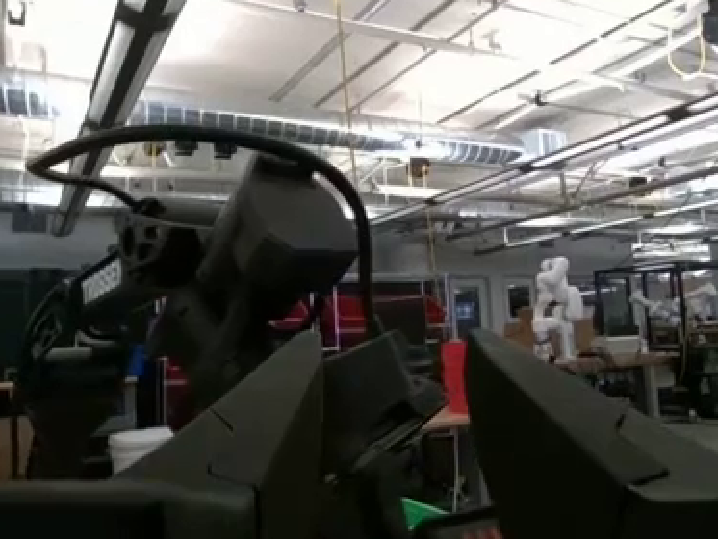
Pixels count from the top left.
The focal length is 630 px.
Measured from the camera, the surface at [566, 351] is 352.7 cm away.
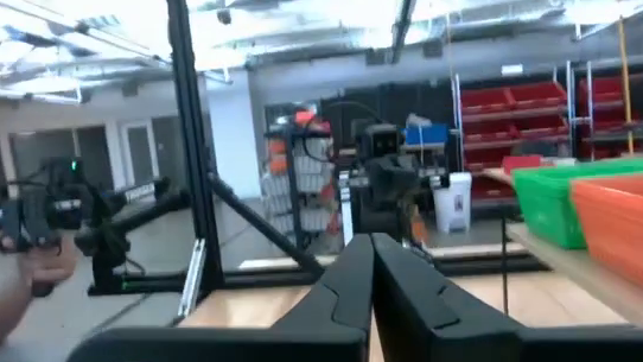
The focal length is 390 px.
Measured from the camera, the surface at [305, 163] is 270.7 cm away.
